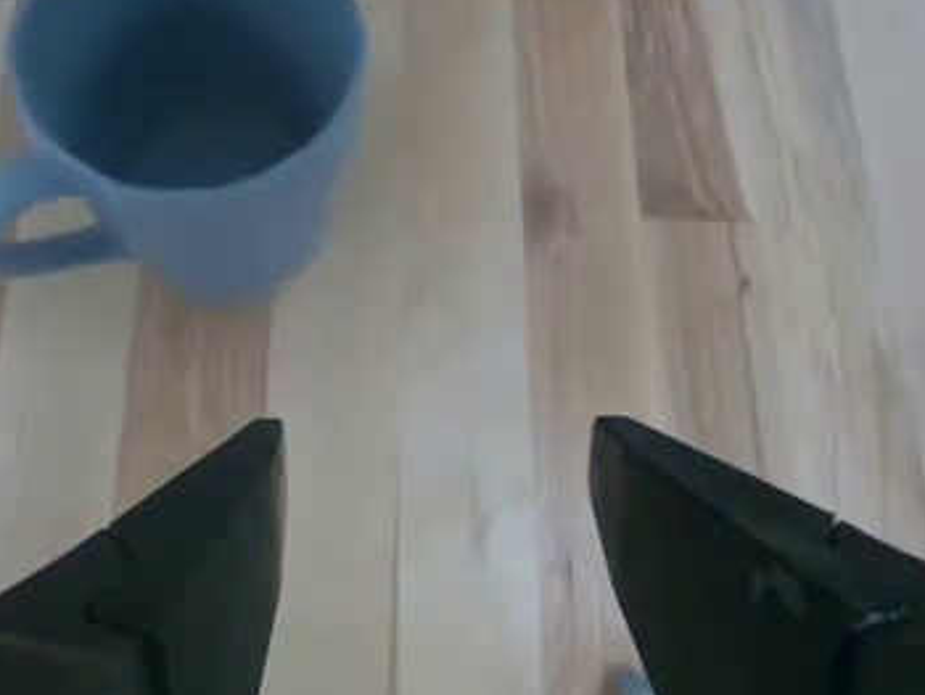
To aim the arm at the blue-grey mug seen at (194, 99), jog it three inches to the left and one inch up.
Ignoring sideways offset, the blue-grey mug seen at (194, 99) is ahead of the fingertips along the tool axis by eight inches.
